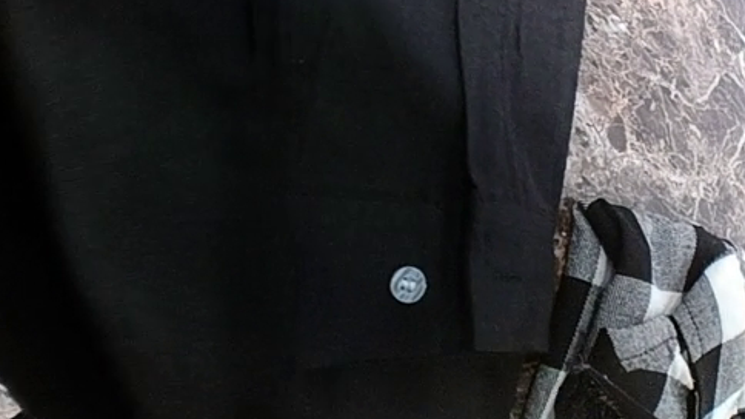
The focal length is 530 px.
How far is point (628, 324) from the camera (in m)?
0.173
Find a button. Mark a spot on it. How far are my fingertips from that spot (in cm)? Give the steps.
Where the fingertips would meet: at (333, 402), depth: about 9.4 cm
Button: at (410, 284), depth: about 16.0 cm
Ahead = object depth - fingertip depth = 16.0 - 9.4 = 6.6 cm
Right of the fingertips: about 2.4 cm
Down from the fingertips: about -0.5 cm
Distance = sqrt(ahead^2 + right^2 + down^2) = sqrt(6.6^2 + 2.4^2 + (-0.5)^2) = 7.0 cm
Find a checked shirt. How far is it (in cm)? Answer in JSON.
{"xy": [693, 304], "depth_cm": 18.2}
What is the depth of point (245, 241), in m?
0.144
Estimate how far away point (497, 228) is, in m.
0.165
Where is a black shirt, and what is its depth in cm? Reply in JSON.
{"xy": [237, 73], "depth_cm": 15.0}
